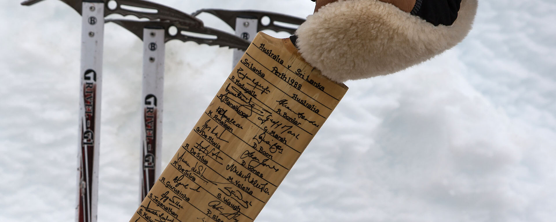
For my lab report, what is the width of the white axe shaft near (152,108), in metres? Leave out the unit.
0.03

